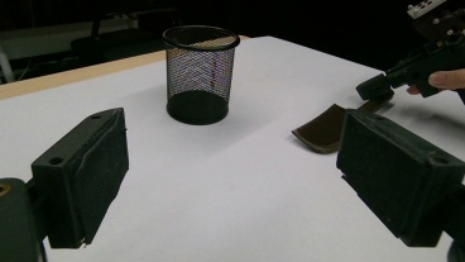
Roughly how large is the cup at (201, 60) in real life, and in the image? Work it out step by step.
Physical size ≈ 12.7 cm
Endpoints: (201, 25), (201, 124)
Apparent size = 124 - 25 = 99 px
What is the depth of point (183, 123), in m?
0.342
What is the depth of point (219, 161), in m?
0.288
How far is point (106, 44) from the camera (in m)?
1.187
